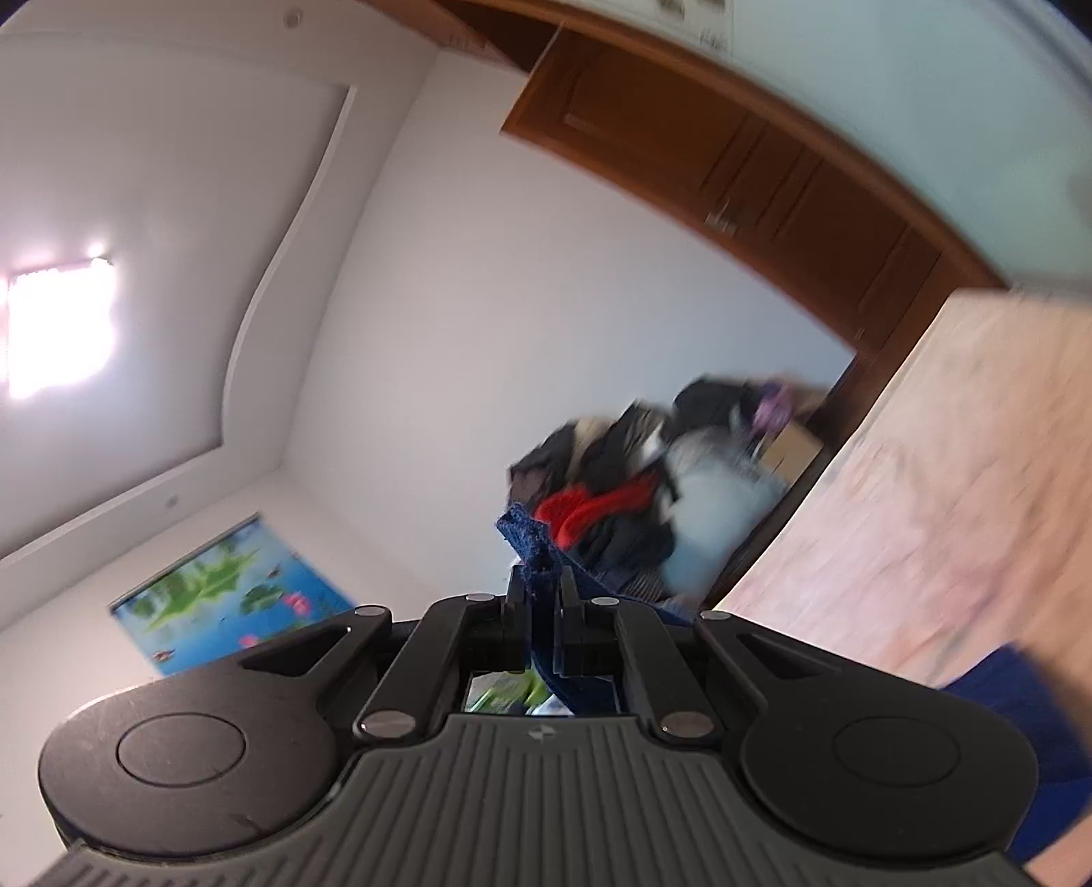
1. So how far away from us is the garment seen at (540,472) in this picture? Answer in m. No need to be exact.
2.1 m
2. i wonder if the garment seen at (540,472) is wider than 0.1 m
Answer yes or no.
Yes
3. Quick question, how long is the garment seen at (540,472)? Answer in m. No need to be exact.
0.4 m
